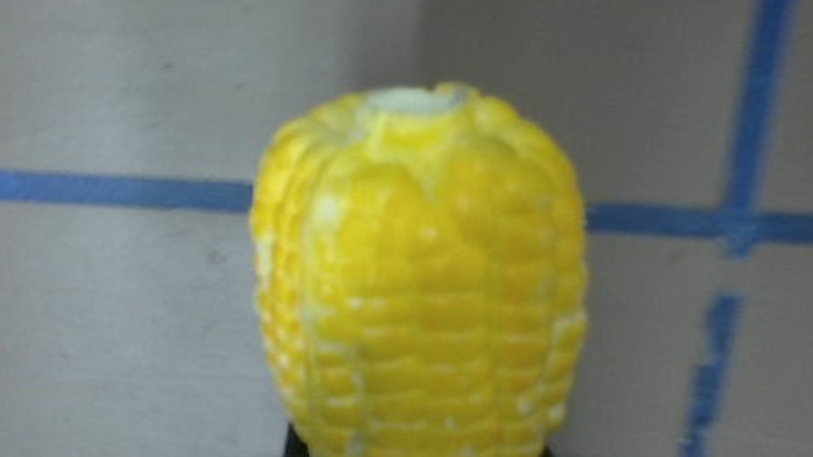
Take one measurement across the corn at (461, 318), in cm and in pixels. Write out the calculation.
Physical span ≈ 4.9 cm
Edge pixels: (261, 326), (583, 314)
Span in pixels = √((583 − 261)² + (326 − 314)²) = 322 px
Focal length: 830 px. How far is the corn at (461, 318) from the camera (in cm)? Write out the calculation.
Distance from the camera = focal length × physical span ÷ span in pixels = 830 × 4.9 ÷ 322 = 12.6 cm
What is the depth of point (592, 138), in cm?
25.1
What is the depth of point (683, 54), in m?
0.243
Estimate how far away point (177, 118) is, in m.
0.259
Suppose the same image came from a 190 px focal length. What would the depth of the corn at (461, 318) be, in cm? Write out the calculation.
Distance from the camera = focal length × physical span ÷ span in pixels = 190 × 4.9 ÷ 322 = 2.9 cm
